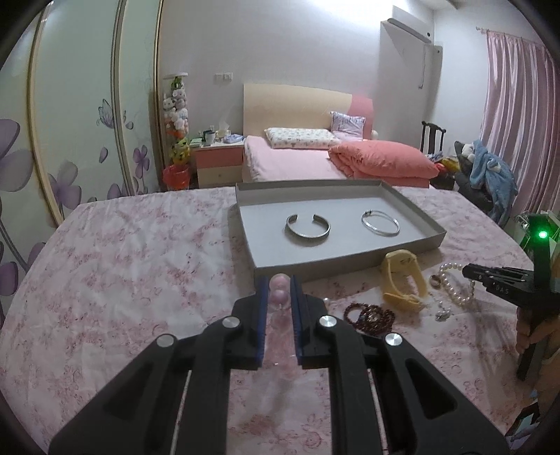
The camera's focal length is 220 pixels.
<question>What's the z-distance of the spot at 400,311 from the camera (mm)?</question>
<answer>~206 mm.</answer>
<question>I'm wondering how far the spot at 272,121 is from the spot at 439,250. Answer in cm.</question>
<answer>~204.4 cm.</answer>
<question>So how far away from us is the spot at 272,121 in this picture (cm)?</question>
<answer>~198.0 cm.</answer>
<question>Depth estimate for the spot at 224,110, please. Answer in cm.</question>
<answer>~187.3 cm.</answer>
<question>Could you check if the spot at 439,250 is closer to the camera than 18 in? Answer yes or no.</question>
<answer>Yes.</answer>
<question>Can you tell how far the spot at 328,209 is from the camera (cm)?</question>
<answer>~37.8 cm.</answer>
